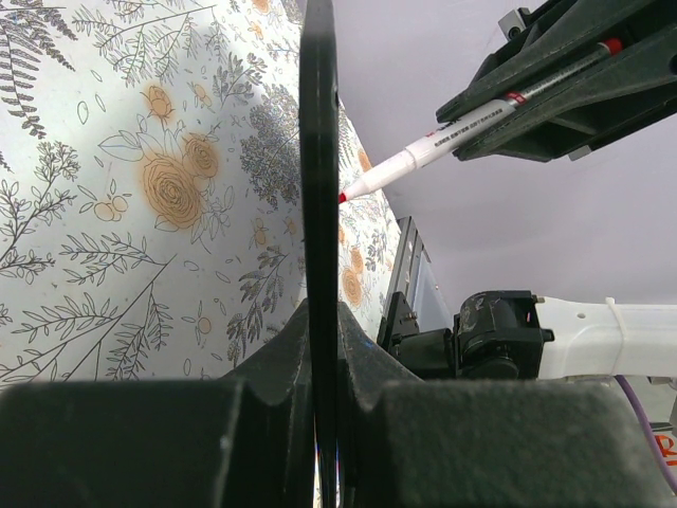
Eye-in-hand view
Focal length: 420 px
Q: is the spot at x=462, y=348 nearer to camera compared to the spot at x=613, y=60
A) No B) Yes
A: A
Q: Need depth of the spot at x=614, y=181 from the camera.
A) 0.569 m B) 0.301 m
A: A
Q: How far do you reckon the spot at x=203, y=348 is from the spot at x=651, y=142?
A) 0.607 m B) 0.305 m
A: A
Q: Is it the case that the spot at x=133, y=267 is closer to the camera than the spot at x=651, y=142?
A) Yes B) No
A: A
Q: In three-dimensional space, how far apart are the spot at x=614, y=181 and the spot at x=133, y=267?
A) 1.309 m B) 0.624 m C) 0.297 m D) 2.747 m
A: B
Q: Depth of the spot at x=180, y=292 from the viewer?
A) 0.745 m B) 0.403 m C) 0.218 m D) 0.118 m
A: C
